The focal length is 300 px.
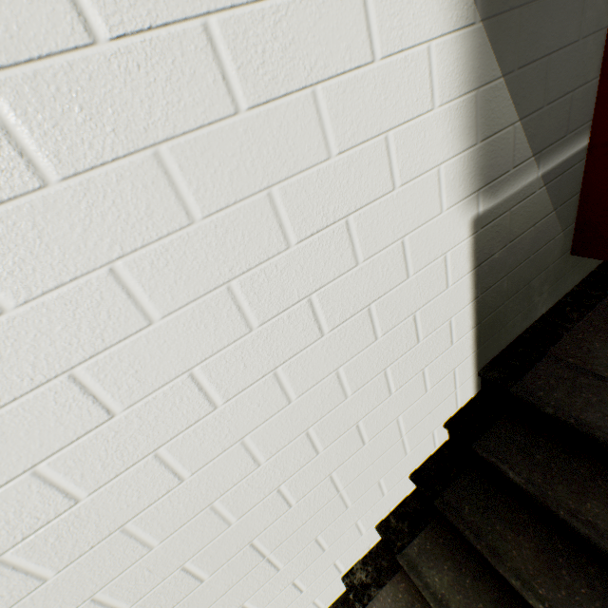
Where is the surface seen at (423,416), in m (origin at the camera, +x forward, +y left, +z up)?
(1.55, -0.61, -0.57)

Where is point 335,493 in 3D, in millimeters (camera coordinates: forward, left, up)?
(1391, -146, -867)

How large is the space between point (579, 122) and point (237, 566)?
238cm

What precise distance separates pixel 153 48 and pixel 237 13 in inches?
7.4

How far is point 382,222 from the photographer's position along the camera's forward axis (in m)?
0.98

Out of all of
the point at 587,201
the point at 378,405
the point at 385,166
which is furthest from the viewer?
the point at 587,201

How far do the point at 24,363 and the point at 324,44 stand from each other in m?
0.97

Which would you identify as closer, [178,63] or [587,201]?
[178,63]

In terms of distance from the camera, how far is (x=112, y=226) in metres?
0.63

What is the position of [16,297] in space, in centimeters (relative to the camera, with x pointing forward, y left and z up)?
(59, 56, 1)

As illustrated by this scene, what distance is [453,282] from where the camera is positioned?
1.29m

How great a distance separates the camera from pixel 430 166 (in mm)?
1003

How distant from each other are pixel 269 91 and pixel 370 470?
1.56 metres

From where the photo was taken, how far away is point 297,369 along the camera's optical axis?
1016mm

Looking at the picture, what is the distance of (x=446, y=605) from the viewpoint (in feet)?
4.52

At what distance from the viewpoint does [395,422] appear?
4.72ft

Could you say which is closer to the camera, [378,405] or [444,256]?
[444,256]

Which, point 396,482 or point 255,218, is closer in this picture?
point 255,218

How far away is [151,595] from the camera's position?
103 centimetres

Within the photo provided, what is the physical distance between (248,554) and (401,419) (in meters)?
0.86

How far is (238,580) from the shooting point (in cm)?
125

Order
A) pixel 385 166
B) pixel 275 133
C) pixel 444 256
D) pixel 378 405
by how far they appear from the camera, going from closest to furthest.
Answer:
pixel 275 133, pixel 385 166, pixel 444 256, pixel 378 405

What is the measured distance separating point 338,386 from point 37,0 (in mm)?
1171
